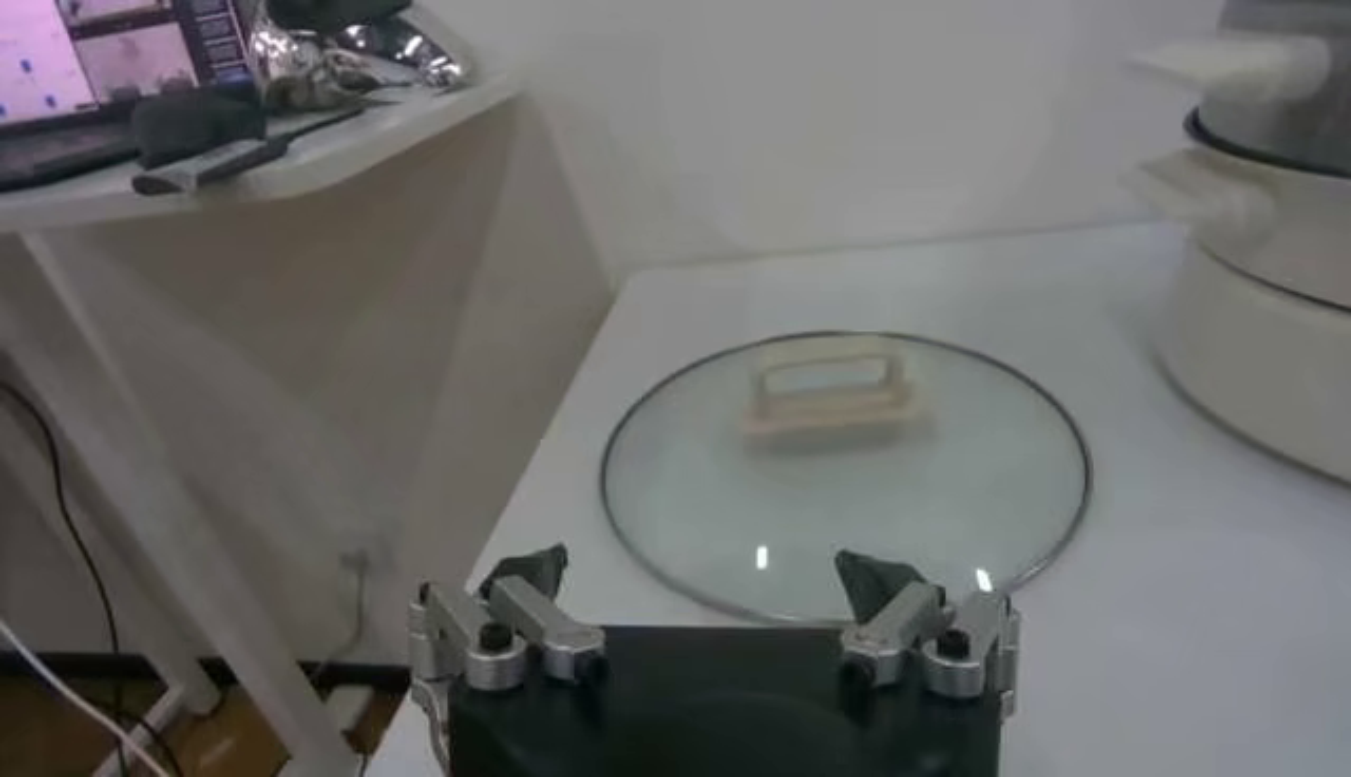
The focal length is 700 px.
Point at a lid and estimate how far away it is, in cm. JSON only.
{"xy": [824, 444], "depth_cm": 42.2}
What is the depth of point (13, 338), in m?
0.752
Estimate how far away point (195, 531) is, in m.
0.881
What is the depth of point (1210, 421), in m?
0.384
